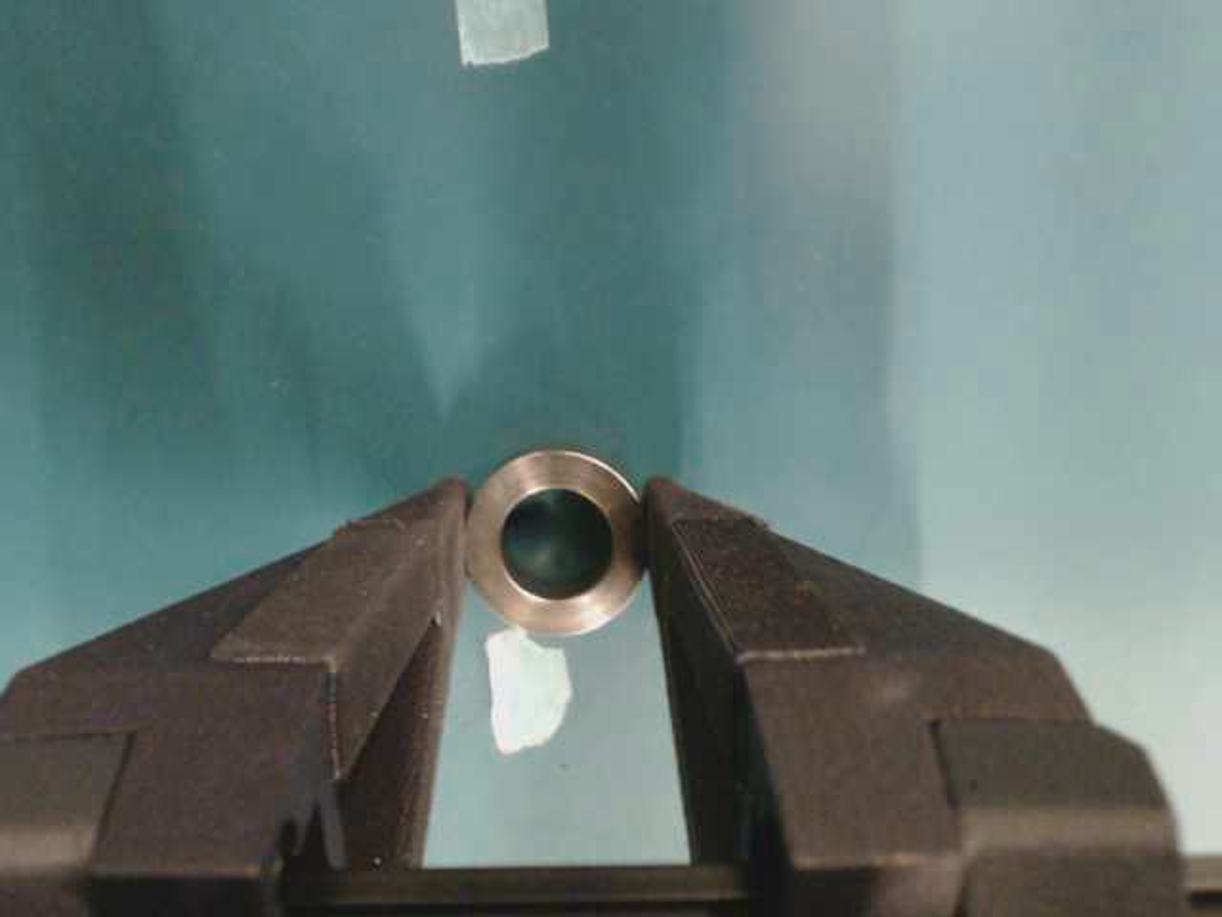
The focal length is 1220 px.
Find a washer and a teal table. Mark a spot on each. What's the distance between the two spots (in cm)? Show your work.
Washer: pixel (558, 541), depth ~ 17.4 cm
Teal table: pixel (991, 285), depth ~ 16.5 cm
Gap across the image ~ 6.9 cm
Depth gap = 17.4 - 16.5 = 0.9 cm
Total distance = sqrt(gap across the image**2 + depth gap**2) = sqrt(6.9**2 + 0.9**2) = 7.0 cm
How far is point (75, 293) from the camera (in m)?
0.164
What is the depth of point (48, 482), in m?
0.168
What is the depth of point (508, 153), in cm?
16.2
